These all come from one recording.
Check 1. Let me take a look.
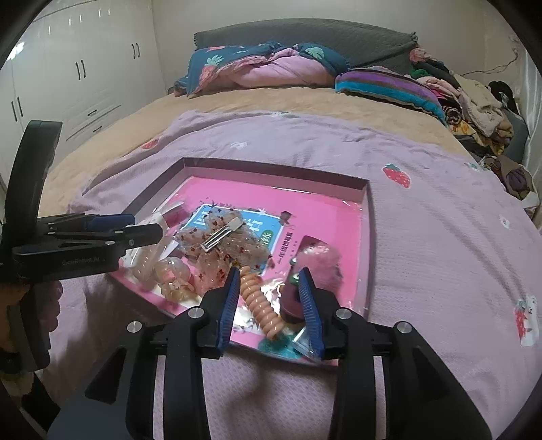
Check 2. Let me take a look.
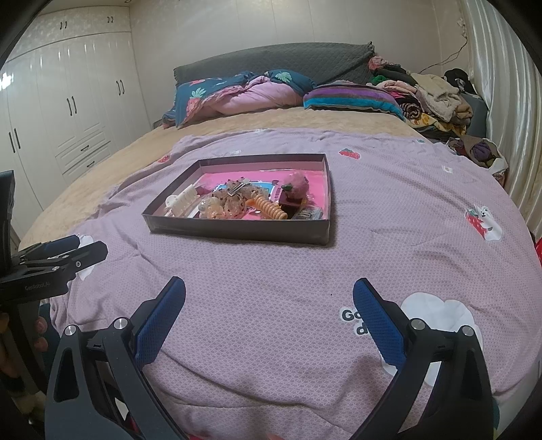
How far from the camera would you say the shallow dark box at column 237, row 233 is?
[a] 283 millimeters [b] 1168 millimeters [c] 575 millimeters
[a] 283 millimeters
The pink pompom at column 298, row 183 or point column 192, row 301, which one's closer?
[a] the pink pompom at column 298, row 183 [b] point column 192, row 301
[b] point column 192, row 301
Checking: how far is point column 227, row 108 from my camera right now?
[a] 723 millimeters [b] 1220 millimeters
[b] 1220 millimeters
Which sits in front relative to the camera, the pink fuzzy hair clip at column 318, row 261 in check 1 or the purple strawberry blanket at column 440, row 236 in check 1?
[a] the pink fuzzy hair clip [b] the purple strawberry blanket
[a] the pink fuzzy hair clip
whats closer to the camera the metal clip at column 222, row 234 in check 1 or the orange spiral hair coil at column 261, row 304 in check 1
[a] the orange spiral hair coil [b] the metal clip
[a] the orange spiral hair coil
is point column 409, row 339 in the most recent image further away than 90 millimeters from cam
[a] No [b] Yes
[a] No
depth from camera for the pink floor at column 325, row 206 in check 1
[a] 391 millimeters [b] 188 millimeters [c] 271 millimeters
[c] 271 millimeters
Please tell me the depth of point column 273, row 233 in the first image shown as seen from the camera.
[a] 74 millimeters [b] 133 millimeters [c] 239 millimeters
[c] 239 millimeters
